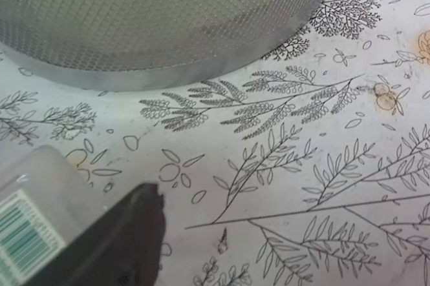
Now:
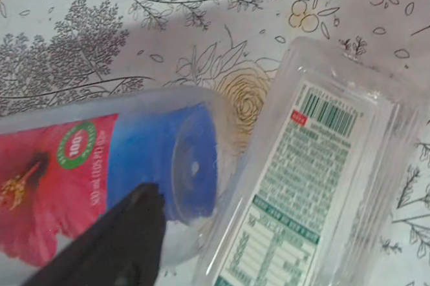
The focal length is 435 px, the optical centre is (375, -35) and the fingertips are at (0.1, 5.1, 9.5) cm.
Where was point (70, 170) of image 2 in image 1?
out of view
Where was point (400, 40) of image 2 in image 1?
[170, 232]
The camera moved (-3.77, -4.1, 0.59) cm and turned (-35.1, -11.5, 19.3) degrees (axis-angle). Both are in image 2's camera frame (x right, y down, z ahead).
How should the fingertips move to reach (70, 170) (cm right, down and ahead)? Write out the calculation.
Same point in image 1: out of view, so can't triangulate
Depth: about 16.1 cm
Right of the camera: about -11.3 cm
Down from the camera: about 7.1 cm
From the fingertips = (right, down, depth) - fingertips = (-11.3, 7.1, 16.1) - (0.1, 5.1, 9.5) = (-11.4, 2.0, 6.6) cm
If I closed now, would that point be between the fingertips? no
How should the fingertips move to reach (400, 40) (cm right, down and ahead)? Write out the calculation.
Same point in image 1: (170, 232)
Lens distortion: small, but non-square pixels can throw off triangulation
Depth: about 21.3 cm
Right of the camera: about 1.2 cm
Down from the camera: about 3.5 cm
From the fingertips = (right, down, depth) - fingertips = (1.2, 3.5, 21.3) - (0.1, 5.1, 9.5) = (1.1, -1.6, 11.8) cm
If I closed now, would that point be between the fingertips? no
